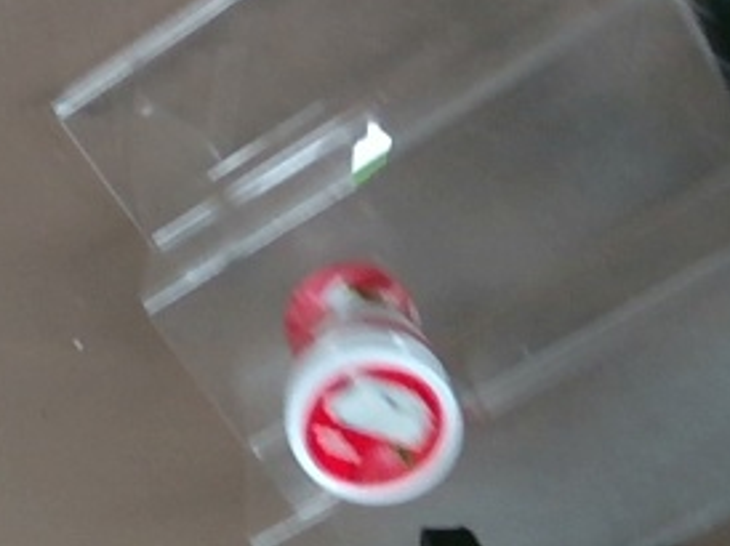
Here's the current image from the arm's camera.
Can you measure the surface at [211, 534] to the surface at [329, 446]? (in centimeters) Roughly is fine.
Around 23 centimeters.
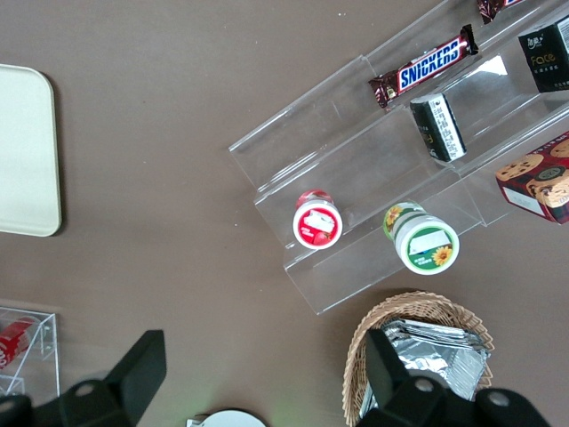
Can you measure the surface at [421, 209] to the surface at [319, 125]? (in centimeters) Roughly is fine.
Around 22 centimeters.
